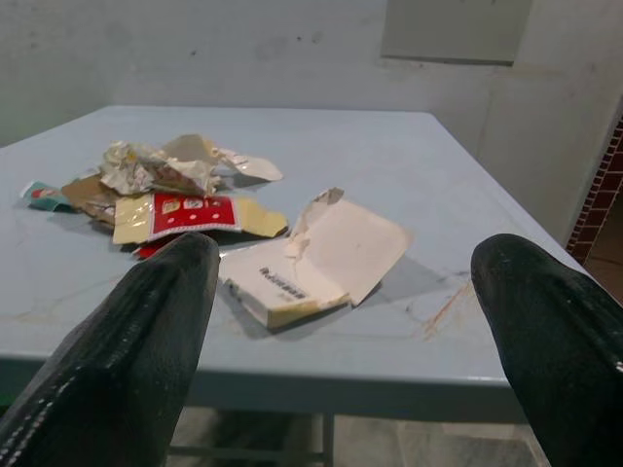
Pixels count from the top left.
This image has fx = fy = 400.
Question: Who is nearer to the camera, the carton near 316,256 or the point at 395,373? Answer in JSON.
Answer: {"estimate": "point at 395,373"}

Question: Work out how far the carton near 316,256 is from the point at 596,413. (Unit: millimeters) Answer in JSON.
Answer: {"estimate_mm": 295}

Question: Out of the point at 596,413 and the point at 440,323, which one is the farther away? Answer in JSON.
Answer: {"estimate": "point at 440,323"}

Question: Need depth of the point at 348,69 from the camera. (Unit: millimeters) Answer in JSON.
Answer: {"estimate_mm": 882}

Question: Checking: how far is the point at 260,291 from my camera right now? (Unit: millimeters) Answer in JSON.
Answer: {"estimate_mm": 293}

Question: How far is the point at 407,80 from me, looking through this camera? (Unit: millimeters) Answer in JSON.
Answer: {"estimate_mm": 879}

Question: Does the point at 552,398 lie beyond 200 millimeters of the camera? Answer in JSON.
Answer: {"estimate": false}

Question: How far from the point at 440,323 is the point at 260,291? (Unit: millimeters) Answer in JSON.
Answer: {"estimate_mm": 132}

